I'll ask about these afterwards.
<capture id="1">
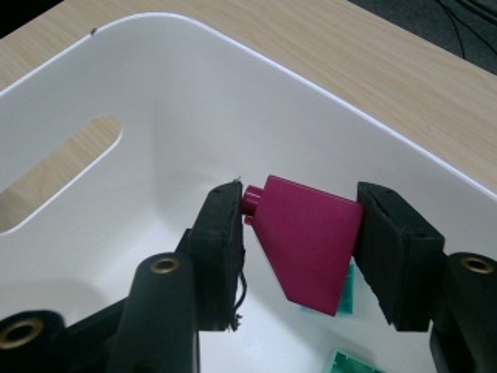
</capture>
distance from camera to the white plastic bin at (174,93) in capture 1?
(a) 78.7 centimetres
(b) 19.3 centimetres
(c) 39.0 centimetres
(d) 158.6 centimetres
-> (b)
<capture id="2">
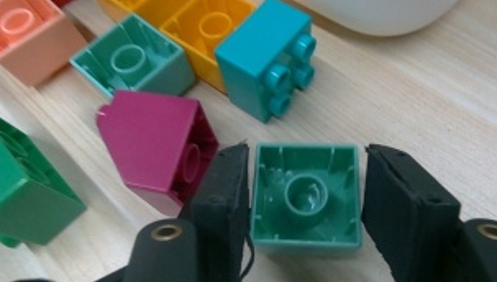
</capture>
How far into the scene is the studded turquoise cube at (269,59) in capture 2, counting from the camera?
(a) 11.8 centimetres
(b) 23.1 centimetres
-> (a)
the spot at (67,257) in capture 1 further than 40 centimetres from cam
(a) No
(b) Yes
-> (a)
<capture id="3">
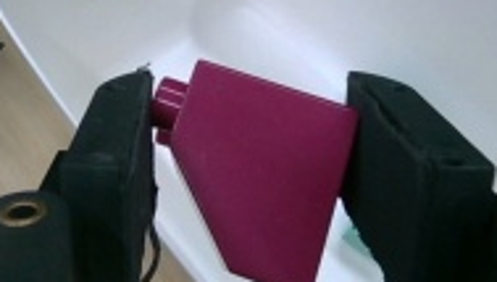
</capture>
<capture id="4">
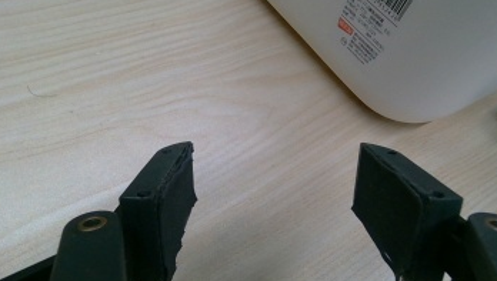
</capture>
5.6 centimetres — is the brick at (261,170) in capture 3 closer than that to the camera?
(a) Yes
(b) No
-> (b)
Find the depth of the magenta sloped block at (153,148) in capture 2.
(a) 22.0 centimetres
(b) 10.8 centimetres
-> (b)
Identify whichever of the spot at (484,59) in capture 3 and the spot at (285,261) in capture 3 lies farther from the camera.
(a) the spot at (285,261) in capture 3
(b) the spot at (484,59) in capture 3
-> (b)
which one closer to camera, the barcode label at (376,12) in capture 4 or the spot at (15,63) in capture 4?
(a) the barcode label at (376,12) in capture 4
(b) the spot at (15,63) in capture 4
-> (a)
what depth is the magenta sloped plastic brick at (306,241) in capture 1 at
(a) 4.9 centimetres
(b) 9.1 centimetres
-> (b)
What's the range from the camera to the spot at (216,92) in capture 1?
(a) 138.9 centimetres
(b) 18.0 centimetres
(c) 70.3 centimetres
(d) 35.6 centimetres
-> (b)
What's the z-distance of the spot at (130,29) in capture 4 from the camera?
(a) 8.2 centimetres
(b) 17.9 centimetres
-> (b)
